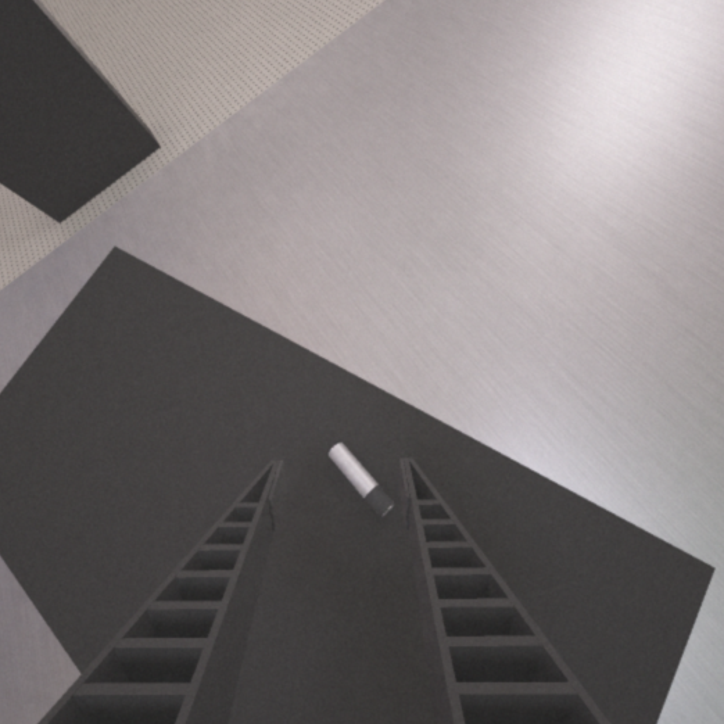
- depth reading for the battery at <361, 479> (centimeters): 19.7
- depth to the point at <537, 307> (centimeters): 21.5
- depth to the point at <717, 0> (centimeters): 25.4
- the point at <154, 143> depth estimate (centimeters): 152.5
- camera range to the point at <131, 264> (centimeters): 31.6
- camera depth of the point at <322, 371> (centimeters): 23.5
